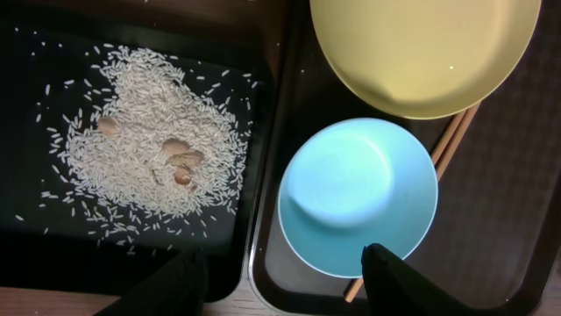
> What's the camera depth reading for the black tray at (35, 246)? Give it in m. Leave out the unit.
0.227
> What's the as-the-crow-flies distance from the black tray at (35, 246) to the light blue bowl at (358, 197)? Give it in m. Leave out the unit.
0.269
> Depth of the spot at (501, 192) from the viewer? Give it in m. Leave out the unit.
0.271
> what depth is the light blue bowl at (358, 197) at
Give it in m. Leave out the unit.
0.248
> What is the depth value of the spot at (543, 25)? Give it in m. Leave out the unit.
0.247
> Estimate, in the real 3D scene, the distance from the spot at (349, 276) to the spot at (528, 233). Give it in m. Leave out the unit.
0.211
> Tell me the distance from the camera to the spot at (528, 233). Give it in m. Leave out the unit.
0.283
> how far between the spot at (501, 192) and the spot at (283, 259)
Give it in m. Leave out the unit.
0.218
